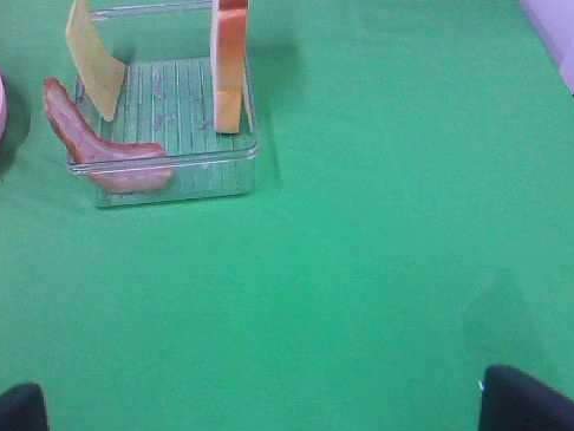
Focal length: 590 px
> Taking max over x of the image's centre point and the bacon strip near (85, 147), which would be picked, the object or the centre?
the centre
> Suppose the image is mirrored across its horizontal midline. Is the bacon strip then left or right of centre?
left
